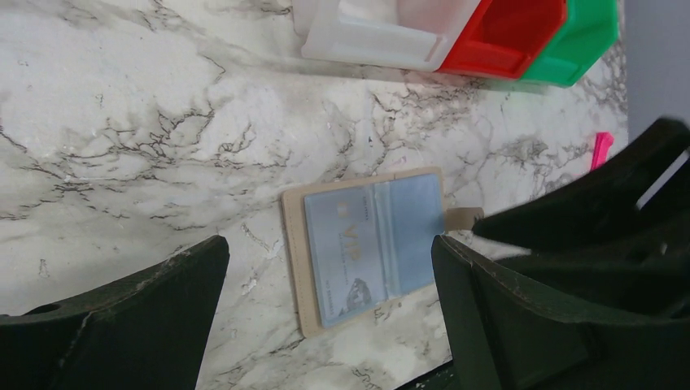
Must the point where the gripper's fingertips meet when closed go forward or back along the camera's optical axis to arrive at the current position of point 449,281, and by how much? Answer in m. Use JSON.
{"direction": "back", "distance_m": 0.023}

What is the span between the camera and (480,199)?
36.4cm

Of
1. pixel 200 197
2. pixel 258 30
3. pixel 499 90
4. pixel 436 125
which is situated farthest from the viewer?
pixel 499 90

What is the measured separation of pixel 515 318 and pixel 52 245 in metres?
0.201

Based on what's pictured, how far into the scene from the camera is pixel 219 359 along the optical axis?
0.697 feet

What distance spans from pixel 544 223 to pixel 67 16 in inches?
11.27

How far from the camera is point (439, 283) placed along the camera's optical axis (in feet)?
0.457

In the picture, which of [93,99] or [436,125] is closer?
[93,99]

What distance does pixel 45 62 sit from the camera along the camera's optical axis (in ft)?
0.545

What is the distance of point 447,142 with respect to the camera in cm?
33.5

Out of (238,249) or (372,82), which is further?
(372,82)

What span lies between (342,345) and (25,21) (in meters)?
0.263

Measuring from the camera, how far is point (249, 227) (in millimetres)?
224

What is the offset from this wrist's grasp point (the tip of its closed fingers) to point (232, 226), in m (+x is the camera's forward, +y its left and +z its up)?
(0.068, 0.064, 0.002)

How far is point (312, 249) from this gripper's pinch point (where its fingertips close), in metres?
0.099

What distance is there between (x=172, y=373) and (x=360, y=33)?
8.05 inches

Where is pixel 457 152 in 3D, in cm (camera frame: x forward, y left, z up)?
(34.2, -10.6, 4.6)

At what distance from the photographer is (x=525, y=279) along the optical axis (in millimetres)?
96

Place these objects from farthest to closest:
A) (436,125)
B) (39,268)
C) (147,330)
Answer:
(436,125) → (39,268) → (147,330)

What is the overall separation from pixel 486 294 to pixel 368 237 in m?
0.176

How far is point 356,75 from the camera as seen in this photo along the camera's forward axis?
272 millimetres

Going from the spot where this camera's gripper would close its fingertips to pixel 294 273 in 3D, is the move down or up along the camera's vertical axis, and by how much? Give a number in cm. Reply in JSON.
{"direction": "down", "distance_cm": 3.2}

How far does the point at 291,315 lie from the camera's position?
0.788ft

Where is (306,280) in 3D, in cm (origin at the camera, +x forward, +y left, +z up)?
(24.6, 2.9, -5.7)

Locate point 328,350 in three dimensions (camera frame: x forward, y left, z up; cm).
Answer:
(25.7, 1.5, -11.1)

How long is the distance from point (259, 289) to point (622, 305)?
0.668ft

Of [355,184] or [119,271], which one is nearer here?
[119,271]
